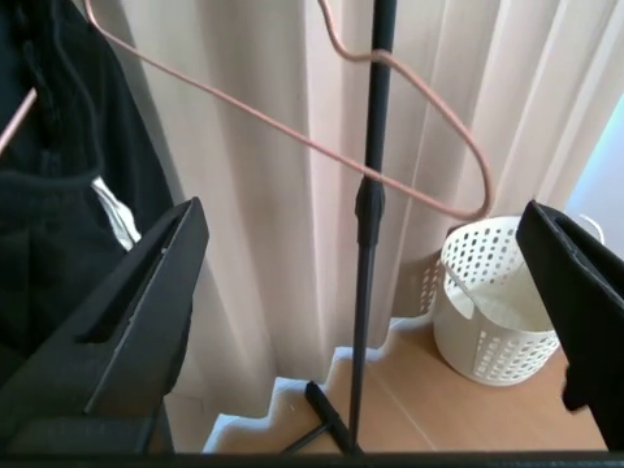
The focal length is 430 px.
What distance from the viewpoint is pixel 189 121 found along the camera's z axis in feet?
1.78

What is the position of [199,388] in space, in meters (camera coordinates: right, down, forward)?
(-0.249, 0.342, 0.957)

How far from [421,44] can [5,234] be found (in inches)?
23.71

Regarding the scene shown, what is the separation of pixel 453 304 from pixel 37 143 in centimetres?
92.9

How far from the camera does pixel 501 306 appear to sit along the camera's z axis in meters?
1.34

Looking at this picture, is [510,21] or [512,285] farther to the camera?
[512,285]

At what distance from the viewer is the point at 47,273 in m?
0.26

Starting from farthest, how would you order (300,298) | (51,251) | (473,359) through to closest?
(473,359) → (300,298) → (51,251)

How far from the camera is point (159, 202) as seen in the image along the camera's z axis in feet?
1.64

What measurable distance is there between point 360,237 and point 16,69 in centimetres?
37.0

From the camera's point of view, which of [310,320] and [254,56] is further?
[310,320]

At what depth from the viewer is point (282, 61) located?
55.1 cm

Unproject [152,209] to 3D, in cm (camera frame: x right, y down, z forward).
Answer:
(-17.7, -2.7, 48.5)

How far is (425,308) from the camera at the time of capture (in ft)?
4.22

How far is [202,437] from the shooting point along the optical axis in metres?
1.04

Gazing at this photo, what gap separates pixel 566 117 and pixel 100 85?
1.07 meters

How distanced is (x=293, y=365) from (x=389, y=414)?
0.962 ft

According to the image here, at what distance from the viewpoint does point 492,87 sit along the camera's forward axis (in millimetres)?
817

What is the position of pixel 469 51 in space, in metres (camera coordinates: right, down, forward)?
(0.278, -0.322, 0.733)

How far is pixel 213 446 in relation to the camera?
1099 millimetres

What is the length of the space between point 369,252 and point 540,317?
97.0cm

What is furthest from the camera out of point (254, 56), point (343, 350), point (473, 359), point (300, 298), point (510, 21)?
point (343, 350)

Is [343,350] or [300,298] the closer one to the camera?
[300,298]
